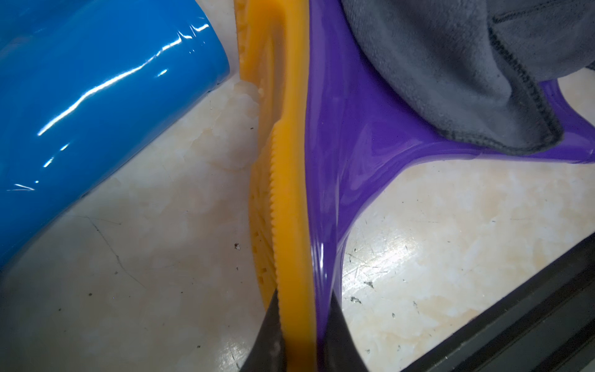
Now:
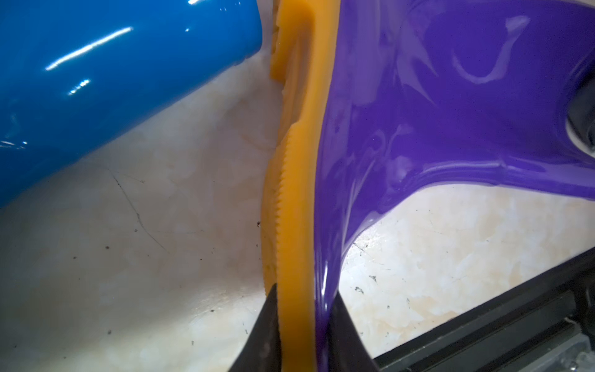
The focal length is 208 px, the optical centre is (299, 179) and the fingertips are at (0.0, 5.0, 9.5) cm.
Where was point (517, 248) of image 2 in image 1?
[533, 223]
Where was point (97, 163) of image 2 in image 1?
[77, 214]
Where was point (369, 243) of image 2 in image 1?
[357, 246]
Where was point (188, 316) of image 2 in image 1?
[174, 356]
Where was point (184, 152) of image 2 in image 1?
[156, 189]
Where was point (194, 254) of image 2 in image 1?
[174, 288]
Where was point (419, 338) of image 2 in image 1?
[438, 347]
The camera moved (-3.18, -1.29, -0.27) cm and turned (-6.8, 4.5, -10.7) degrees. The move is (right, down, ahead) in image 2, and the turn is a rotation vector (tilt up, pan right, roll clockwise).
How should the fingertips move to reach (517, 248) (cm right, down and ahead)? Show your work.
Same point in image 1: (533, 223)
Lens distortion: small
With the camera's turn undone = (533, 223) rotated by (6.8, -4.5, 10.7) degrees = (485, 232)
Parallax in x = 485 - 517 = -32 px
Pixels from centre = 485 - 299 = 186 px
Depth = (focal length * move right - pixels from centre * move ahead) / parallax = (208 * (-3.18) - 186 * (-0.27)) / (-32) = (-661.44 - (-50.22)) / (-32) = -611.22 / (-32) = 19.1 cm
Right of the camera ~ 20.1 cm
Down from the camera ~ 6.0 cm
Offset = (right, down, depth) - fingertips = (20.1, 6.0, 19.1) - (0.0, 5.0, 9.5) = (20.1, 1.0, 9.6) cm
If I closed now, would that point be between the fingertips? no
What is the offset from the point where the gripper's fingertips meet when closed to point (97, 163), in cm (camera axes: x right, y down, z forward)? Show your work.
Same point in image 1: (77, 214)
Lens distortion: small
With the camera's turn undone = (77, 214) rotated by (6.8, -4.5, 10.7) degrees = (39, 144)
Parallax in x = 39 - 97 = -58 px
Pixels from centre = 39 - 299 = -260 px
Depth = (focal length * move right - pixels from centre * move ahead) / parallax = (208 * (-3.18) - (-260) * (-0.27)) / (-58) = (-661.44 - 70.2) / (-58) = -731.64 / (-58) = 12.6 cm
Right of the camera = (x - centre x) * depth / focal length = (97 - 299) * 12.6 / 208 = -12.2 cm
Down from the camera = (y - centre y) * depth / focal length = (163 - 179) * 12.6 / 208 = -1.0 cm
Offset = (right, down, depth) - fingertips = (-12.2, -1.0, 12.6) - (0.0, 5.0, 9.5) = (-12.2, -6.0, 3.1) cm
If I closed now, would that point be between the fingertips? no
